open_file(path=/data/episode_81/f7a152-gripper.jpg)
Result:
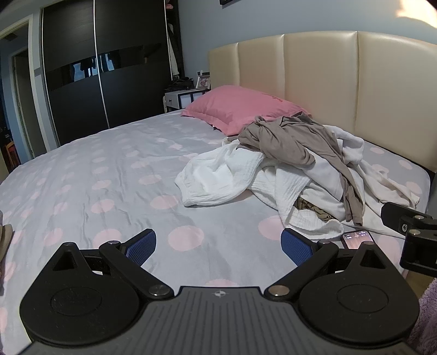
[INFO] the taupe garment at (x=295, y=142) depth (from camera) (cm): 43.6
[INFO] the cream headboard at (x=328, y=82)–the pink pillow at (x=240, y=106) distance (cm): 47.8
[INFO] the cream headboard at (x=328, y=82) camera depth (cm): 82.5
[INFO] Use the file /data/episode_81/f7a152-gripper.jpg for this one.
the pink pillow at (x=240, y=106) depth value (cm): 101.1
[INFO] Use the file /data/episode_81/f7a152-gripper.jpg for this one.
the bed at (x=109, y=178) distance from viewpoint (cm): 64.8
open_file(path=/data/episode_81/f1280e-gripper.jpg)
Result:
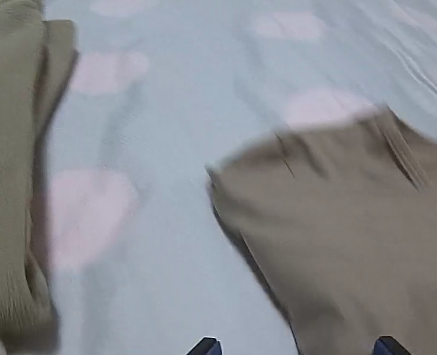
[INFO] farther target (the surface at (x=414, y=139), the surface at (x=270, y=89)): surface at (x=270, y=89)
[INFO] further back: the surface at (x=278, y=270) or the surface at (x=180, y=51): surface at (x=180, y=51)
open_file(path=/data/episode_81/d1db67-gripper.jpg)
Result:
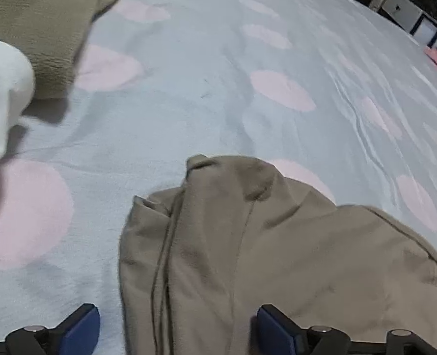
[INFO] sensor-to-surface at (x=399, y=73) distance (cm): 72.5
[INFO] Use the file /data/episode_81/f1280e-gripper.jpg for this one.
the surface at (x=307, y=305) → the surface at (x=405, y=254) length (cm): 5.9
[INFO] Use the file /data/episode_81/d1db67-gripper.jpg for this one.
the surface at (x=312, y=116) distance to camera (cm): 35.7
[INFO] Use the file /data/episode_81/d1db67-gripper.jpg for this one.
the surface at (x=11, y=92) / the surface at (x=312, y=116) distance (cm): 27.8
